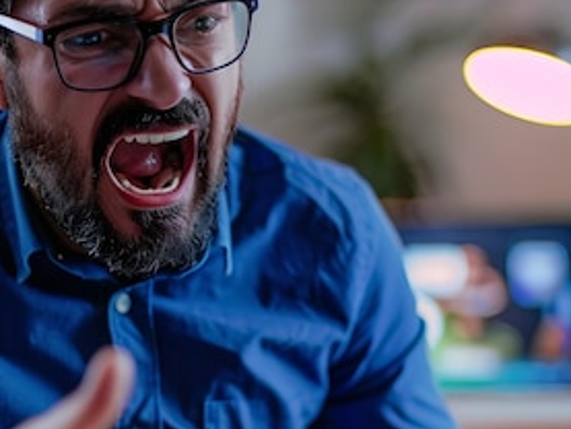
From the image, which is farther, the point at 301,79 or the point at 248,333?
the point at 301,79

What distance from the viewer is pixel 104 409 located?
0.71 meters

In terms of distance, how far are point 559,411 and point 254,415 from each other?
2.49 metres

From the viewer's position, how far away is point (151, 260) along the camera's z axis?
1.39m

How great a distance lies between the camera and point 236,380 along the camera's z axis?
57.7 inches

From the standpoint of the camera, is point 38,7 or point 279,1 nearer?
point 38,7

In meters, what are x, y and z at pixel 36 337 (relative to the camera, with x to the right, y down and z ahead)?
(-0.23, 0.11, 1.42)

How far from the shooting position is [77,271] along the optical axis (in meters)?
1.43

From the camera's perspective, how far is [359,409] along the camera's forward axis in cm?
151

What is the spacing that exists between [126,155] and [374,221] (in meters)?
0.32

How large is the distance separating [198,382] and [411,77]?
282cm

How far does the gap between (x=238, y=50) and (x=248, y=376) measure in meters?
0.30

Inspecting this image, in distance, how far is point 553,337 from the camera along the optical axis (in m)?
3.85

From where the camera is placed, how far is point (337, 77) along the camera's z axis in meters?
4.10

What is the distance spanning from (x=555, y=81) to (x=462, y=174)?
1583 millimetres

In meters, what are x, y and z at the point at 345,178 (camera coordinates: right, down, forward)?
(0.06, -0.04, 1.62)

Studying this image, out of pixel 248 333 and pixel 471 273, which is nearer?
pixel 248 333

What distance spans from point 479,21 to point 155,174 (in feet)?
9.48

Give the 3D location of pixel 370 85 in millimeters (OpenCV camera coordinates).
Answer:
(216, -329, 4032)

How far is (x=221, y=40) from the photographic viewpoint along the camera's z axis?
136 centimetres

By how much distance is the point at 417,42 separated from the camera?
4.05 m
